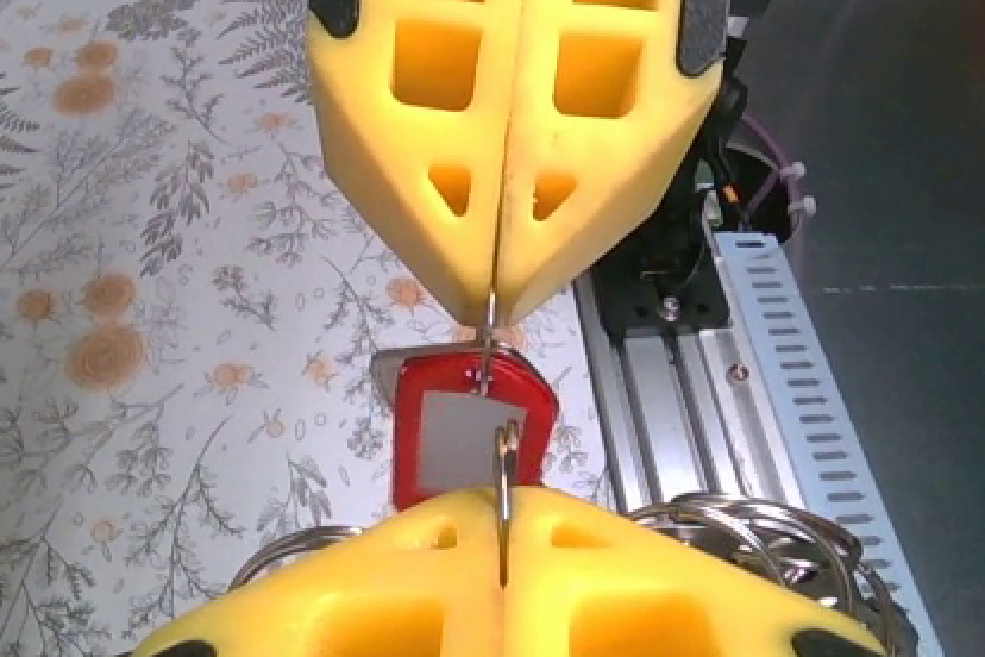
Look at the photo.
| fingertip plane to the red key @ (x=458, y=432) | 20 mm |
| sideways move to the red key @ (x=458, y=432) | left: 5 mm |
